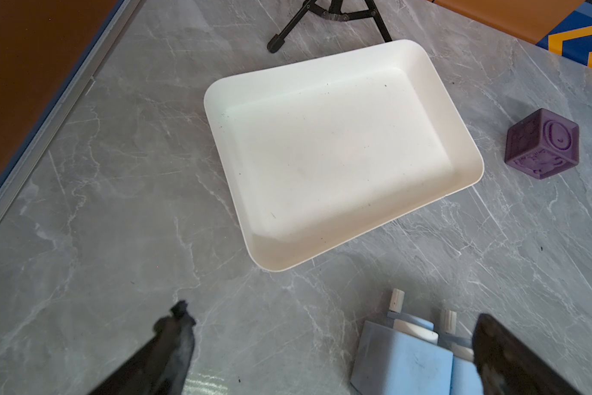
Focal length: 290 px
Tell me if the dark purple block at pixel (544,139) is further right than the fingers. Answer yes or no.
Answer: yes
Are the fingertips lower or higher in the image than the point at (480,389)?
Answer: higher
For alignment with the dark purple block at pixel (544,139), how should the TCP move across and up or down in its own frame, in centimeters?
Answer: right: 25.0 / down: 4.1
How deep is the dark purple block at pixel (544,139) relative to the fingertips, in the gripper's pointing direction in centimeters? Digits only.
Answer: 26.1
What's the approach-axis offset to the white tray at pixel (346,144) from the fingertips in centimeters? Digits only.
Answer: 25.6
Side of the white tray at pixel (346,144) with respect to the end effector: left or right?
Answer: right
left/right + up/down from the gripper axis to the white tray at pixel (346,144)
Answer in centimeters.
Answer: right: 1.1 / down: 4.5
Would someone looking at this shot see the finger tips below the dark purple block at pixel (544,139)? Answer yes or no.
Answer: yes
